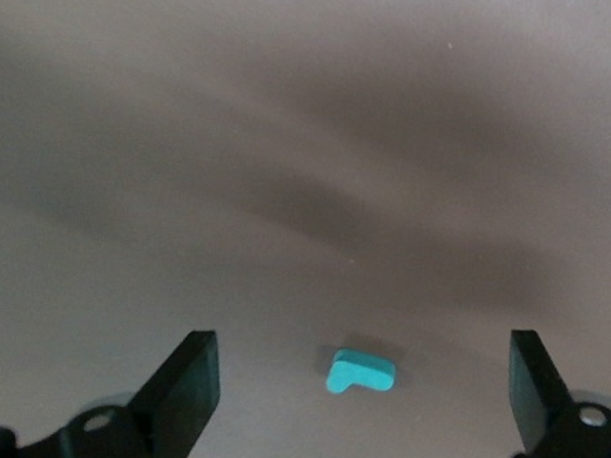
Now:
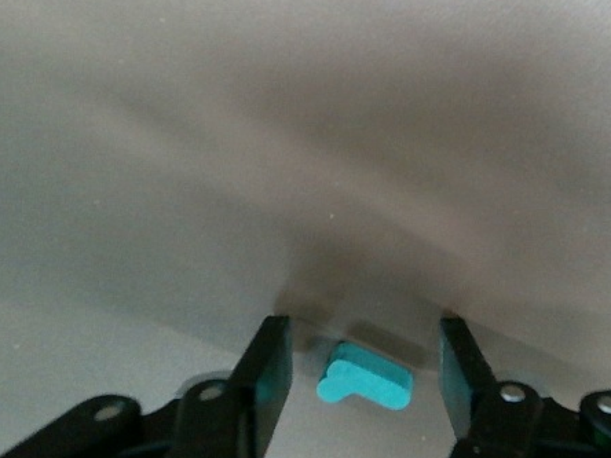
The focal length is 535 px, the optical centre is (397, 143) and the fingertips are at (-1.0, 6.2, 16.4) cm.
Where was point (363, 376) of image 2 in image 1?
[358, 370]
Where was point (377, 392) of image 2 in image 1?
[370, 380]
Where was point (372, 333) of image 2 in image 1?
[362, 338]
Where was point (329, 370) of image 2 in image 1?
[332, 369]
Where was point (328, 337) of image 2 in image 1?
[330, 344]
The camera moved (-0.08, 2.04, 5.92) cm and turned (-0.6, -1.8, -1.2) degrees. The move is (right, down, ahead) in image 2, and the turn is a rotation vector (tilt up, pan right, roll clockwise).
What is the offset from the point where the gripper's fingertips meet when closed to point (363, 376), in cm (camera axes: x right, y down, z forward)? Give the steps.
Match in image 1: (358, 370)
Lens distortion: small, but the point shifts too little to triangulate reliably
Depth: about 15.2 cm
Right of the camera = (x - centre x) * depth / focal length = (363 - 397) * 15.2 / 535 = -1.0 cm
Down from the camera = (y - centre y) * depth / focal length = (376 - 143) * 15.2 / 535 = 6.6 cm
From the fingertips = (right, down, depth) - fingertips = (-1.0, 6.6, 15.2) - (-1.0, 6.2, 16.4) = (0.0, 0.4, -1.2) cm
Between the fingers? yes
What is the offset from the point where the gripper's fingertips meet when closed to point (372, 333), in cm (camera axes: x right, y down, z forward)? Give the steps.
Match in image 1: (362, 338)
Lens distortion: small
With the camera's turn undone = (362, 338) rotated by (0.6, 1.8, 1.2) degrees = (375, 331)
Disparity in x = 375 - 372 = 3 px, too small to triangulate
Depth: about 15.4 cm
Right of the camera = (x - centre x) * depth / focal length = (372 - 397) * 15.4 / 535 = -0.7 cm
Down from the camera = (y - centre y) * depth / focal length = (333 - 143) * 15.4 / 535 = 5.5 cm
From the fingertips = (right, down, depth) - fingertips = (-0.7, 5.5, 15.4) - (-1.0, 6.2, 16.4) = (0.3, -0.7, -1.0) cm
Between the fingers? yes
